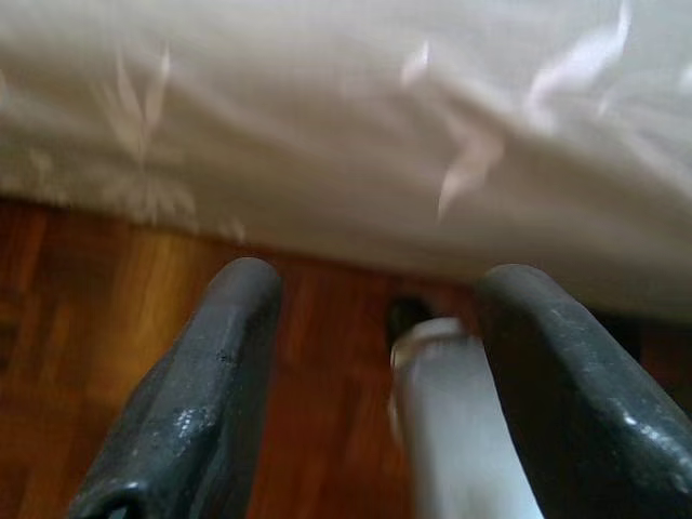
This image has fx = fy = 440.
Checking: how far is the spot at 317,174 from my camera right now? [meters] 0.257
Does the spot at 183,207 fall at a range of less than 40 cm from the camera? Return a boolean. true
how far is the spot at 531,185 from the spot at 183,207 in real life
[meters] 0.231
